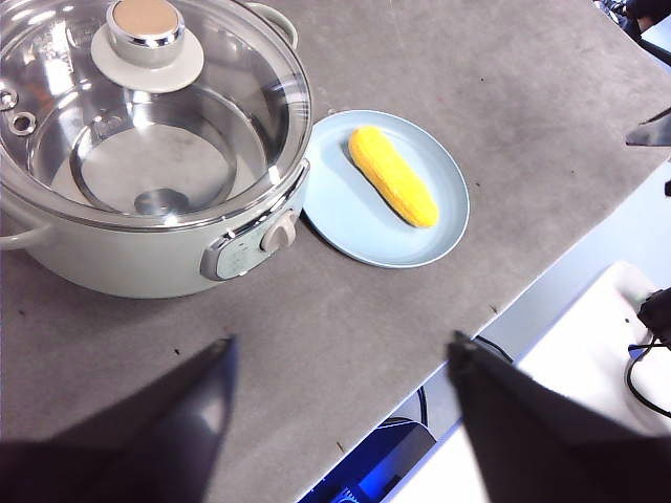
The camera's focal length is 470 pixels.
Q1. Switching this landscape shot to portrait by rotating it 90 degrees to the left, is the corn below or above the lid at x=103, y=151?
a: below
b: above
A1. b

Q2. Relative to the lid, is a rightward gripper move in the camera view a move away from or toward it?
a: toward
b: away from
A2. b

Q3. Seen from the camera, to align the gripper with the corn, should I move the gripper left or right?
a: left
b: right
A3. b

